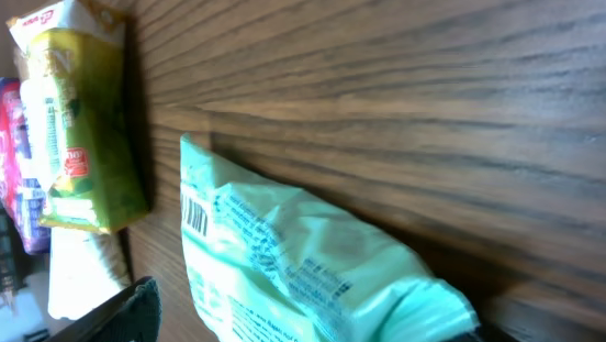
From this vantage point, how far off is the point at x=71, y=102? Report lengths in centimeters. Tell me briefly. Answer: About 17 cm.
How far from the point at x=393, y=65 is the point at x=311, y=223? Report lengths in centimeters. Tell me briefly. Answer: Estimated: 5 cm.
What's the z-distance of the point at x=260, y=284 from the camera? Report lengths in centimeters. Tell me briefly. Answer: 10 cm.
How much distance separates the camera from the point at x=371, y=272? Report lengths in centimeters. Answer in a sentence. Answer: It's roughly 8 cm from the lens.
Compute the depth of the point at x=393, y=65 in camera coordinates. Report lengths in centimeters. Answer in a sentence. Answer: The point at x=393, y=65 sits about 10 cm away.
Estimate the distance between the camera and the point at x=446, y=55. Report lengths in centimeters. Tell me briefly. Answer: Estimated at 9 cm.
